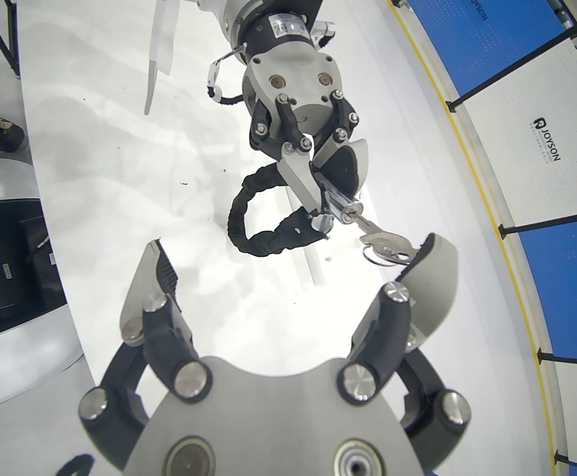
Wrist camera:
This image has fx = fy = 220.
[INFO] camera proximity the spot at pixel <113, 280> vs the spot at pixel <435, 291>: The spot at pixel <435, 291>
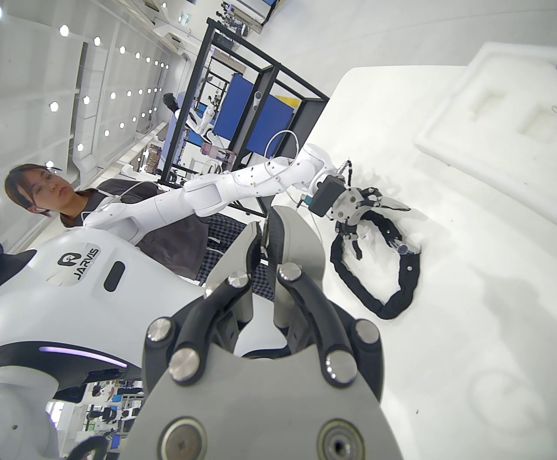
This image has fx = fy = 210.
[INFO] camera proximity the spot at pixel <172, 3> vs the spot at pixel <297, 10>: The spot at pixel <297, 10>
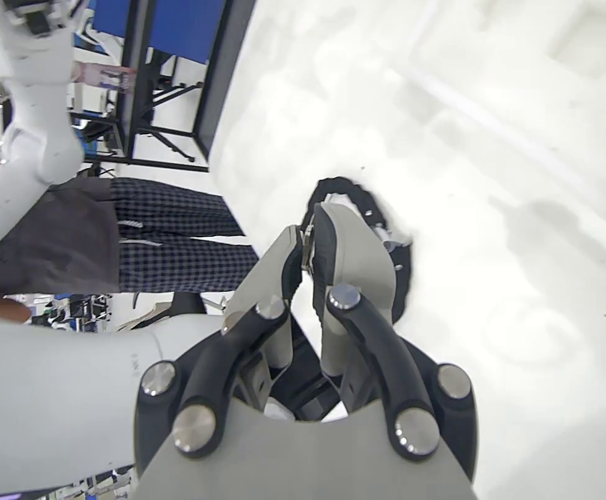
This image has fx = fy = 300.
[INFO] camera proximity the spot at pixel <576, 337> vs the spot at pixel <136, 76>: The spot at pixel <576, 337>
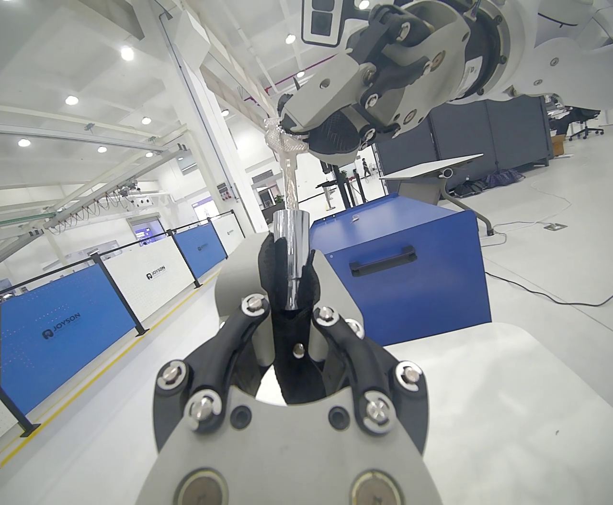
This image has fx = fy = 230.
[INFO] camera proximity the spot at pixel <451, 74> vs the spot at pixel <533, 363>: The spot at pixel <451, 74>
